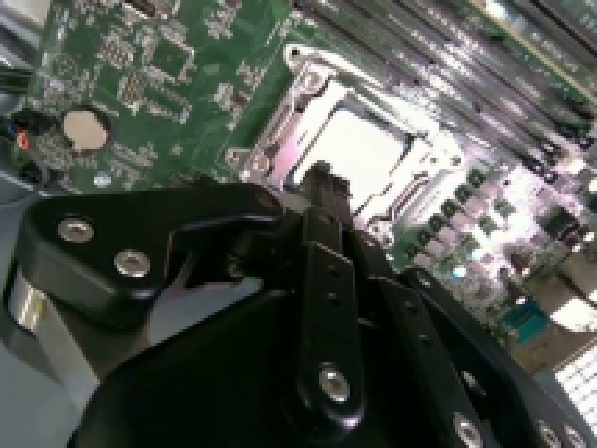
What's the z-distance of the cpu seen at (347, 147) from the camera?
18.4 cm
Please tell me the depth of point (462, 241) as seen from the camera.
22.2 cm
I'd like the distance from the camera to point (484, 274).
23.4 cm
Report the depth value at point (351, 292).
8.8 cm
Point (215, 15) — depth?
16.2 cm
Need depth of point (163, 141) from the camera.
19.0 cm
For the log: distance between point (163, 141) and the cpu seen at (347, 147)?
8.9 cm
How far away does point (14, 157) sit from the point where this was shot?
19.1 cm
